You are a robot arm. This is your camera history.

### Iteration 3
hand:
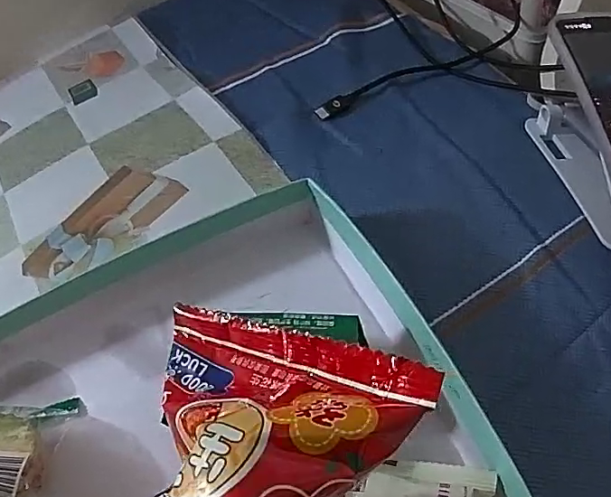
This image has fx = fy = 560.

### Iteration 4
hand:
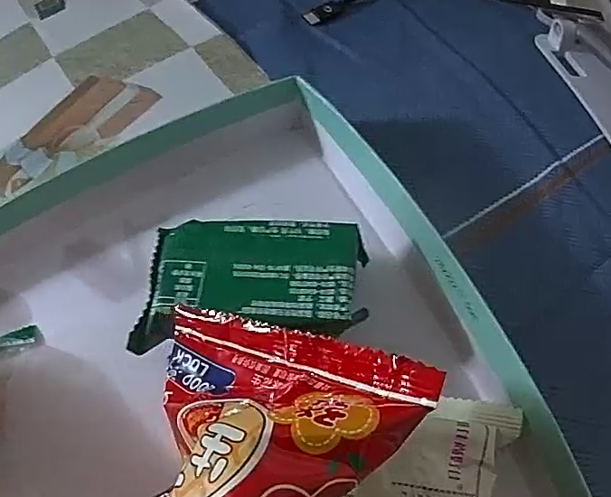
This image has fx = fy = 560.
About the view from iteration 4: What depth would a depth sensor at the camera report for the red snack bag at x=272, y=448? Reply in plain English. The camera's distance to the red snack bag at x=272, y=448 comes out to 99 mm.
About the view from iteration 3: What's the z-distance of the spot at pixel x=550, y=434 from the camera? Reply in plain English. Relative to the camera, the spot at pixel x=550, y=434 sits at a depth of 223 mm.
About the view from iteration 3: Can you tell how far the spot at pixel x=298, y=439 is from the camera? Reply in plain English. Seen from the camera, the spot at pixel x=298, y=439 lies at a depth of 101 mm.
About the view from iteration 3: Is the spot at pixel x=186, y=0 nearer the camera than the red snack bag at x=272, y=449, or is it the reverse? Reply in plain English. Between the spot at pixel x=186, y=0 and the red snack bag at x=272, y=449, the one that comes first in depth is the red snack bag at x=272, y=449.
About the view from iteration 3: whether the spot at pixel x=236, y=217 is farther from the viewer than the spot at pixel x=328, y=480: Yep.
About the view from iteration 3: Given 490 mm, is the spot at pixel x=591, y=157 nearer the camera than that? Yep.
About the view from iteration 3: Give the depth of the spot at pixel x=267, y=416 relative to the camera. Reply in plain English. The distance from the camera to the spot at pixel x=267, y=416 is 106 mm.
